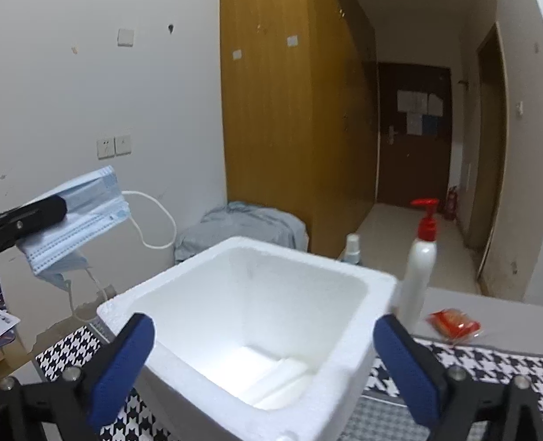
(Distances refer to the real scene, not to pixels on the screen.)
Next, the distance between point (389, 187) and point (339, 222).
About 1.97 m.

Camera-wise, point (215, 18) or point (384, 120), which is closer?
Point (215, 18).

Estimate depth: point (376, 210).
About 3.39 m.

